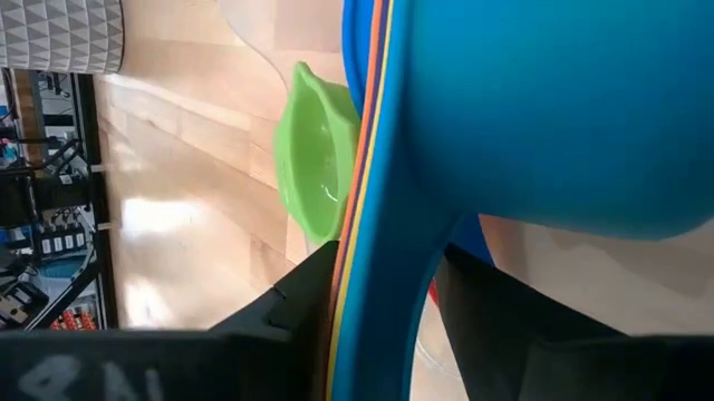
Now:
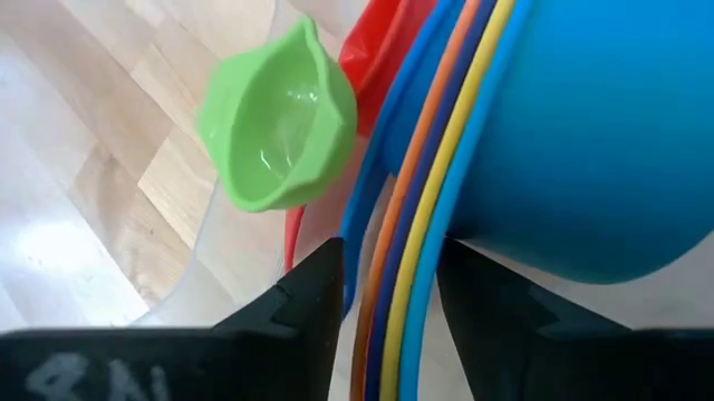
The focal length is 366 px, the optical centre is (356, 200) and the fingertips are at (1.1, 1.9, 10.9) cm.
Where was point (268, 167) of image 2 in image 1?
[333, 199]
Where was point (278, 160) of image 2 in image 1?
[335, 188]
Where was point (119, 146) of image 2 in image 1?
[263, 232]
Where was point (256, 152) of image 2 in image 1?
[319, 189]
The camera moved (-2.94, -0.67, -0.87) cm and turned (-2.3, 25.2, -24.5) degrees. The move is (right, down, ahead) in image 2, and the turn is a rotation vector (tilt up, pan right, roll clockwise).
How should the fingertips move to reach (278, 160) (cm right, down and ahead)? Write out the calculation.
Match in image 1: (335, 188)
Lens distortion: small
Corrected for the turn = (335, 188) rotated by (2.3, -25.2, 24.5) degrees = (175, 125)
Parallax in x = 175 - 278 = -103 px
Pixels from centre = 175 - 356 = -181 px
Depth = (focal length * move right - pixels from centre * move ahead) / parallax = (366 * (-2.94) - (-181) * (-0.87)) / (-103) = (-1076.04 - 157.47) / (-103) = -1233.51 / (-103) = 12.0 cm
Right of the camera = (x - centre x) * depth / focal length = (278 - 356) * 12.0 / 366 = -2.6 cm
Down from the camera = (y - centre y) * depth / focal length = (160 - 200) * 12.0 / 366 = -1.3 cm
Offset = (right, down, depth) - fingertips = (-2.6, -1.3, 12.0) - (1.1, 1.9, 10.9) = (-3.7, -3.2, 1.1) cm
If I closed now, would that point be between the fingertips? no
